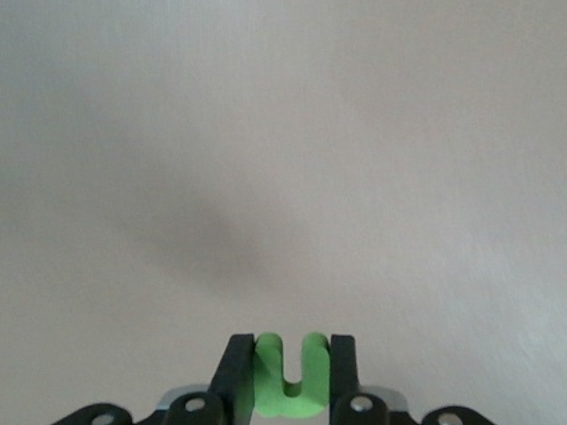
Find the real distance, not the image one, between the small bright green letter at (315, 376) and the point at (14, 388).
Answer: roughly 158 mm
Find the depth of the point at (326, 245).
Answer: roughly 226 mm
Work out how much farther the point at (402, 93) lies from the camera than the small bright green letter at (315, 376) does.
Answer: roughly 68 mm
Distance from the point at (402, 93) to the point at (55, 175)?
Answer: roughly 151 mm
